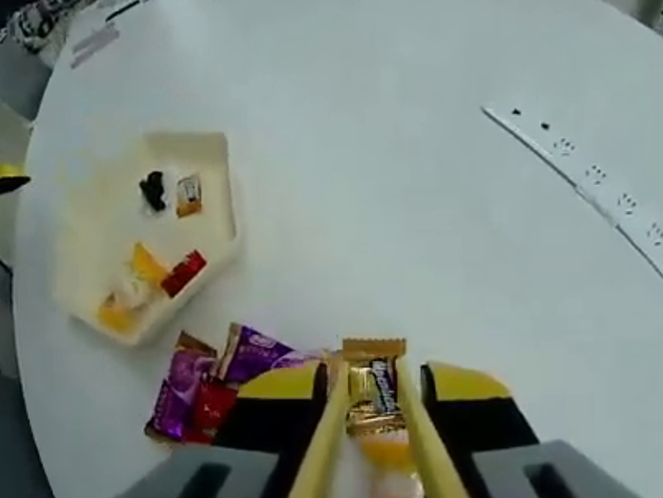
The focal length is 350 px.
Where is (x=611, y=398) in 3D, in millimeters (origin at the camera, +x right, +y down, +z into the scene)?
(190, 115, 170)

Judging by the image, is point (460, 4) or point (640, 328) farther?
point (460, 4)

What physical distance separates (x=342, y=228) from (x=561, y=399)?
0.679 feet

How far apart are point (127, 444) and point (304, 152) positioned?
11.79 inches

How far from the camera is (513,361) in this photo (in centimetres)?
20.1

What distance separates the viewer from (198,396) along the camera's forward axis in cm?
21.1

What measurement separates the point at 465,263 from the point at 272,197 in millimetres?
166

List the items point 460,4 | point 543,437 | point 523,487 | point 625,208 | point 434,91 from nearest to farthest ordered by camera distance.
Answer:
point 523,487 < point 543,437 < point 625,208 < point 434,91 < point 460,4

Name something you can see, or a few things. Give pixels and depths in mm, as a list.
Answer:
- gold-wrapped snack (380, 391): 115 mm

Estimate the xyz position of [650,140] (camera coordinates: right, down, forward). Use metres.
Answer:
(0.367, -0.116, 0.260)

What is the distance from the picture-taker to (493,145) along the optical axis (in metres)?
0.286

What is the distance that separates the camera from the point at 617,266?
0.212 meters

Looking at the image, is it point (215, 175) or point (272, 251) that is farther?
point (215, 175)

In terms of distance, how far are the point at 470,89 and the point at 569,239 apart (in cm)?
19.8

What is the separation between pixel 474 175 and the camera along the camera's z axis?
27.4 cm

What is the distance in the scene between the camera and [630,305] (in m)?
0.195

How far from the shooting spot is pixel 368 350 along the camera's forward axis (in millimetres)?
129

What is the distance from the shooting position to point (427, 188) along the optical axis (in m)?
0.274
